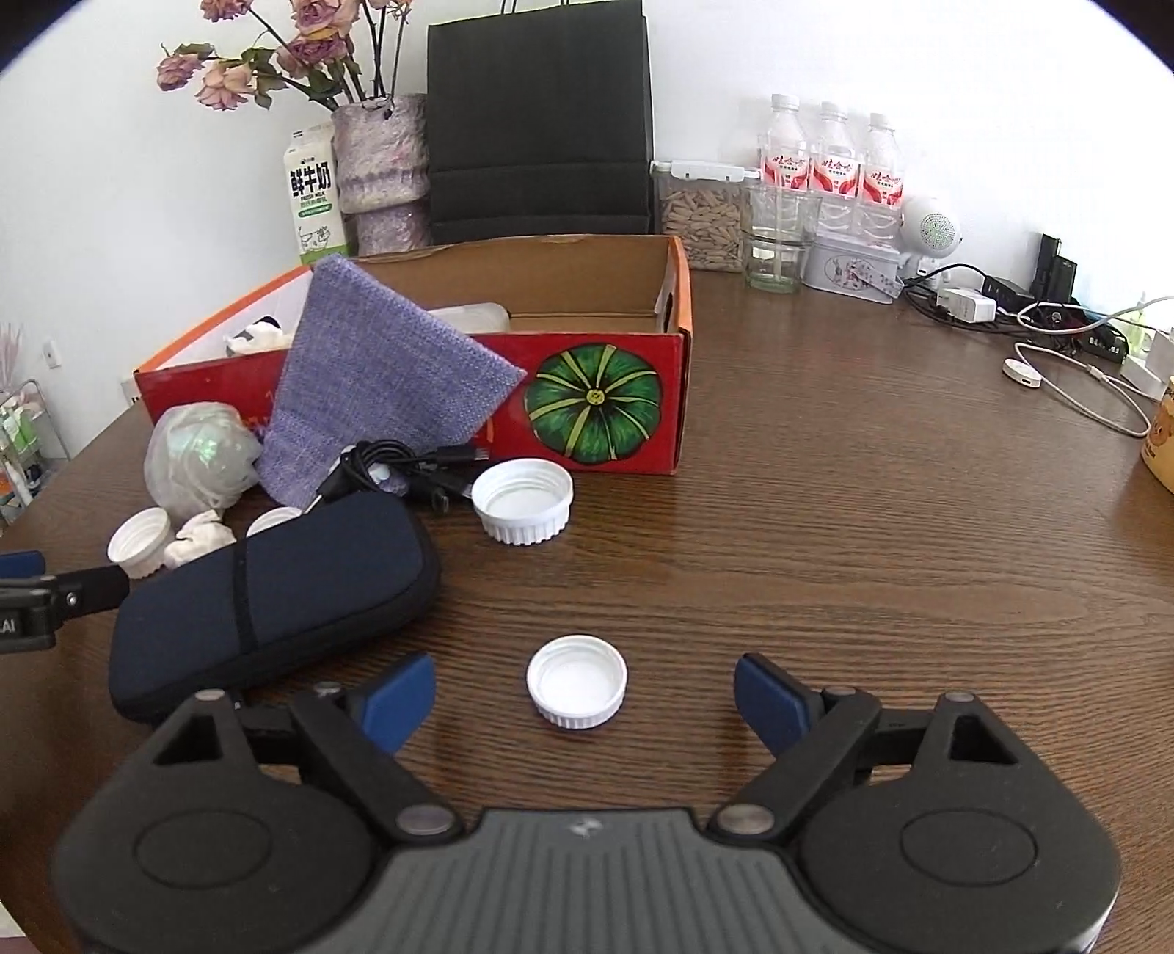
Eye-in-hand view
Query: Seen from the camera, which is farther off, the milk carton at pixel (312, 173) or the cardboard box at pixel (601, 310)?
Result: The milk carton
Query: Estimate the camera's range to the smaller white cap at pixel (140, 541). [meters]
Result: About 0.205m
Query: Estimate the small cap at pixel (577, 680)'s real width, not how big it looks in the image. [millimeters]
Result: About 30mm
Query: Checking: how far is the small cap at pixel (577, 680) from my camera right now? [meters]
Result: About 0.163m
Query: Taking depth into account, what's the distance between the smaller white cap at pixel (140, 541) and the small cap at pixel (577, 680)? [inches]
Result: About 9.0in
